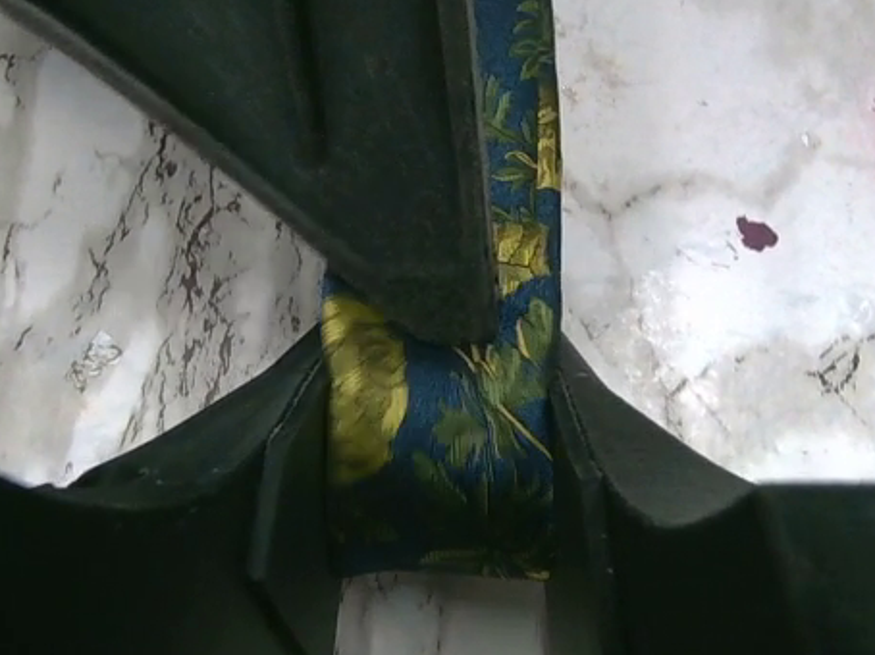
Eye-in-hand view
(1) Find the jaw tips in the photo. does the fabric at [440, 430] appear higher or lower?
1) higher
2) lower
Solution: 2)
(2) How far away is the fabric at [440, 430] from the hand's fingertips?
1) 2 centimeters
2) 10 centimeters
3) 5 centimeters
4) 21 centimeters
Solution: 3)
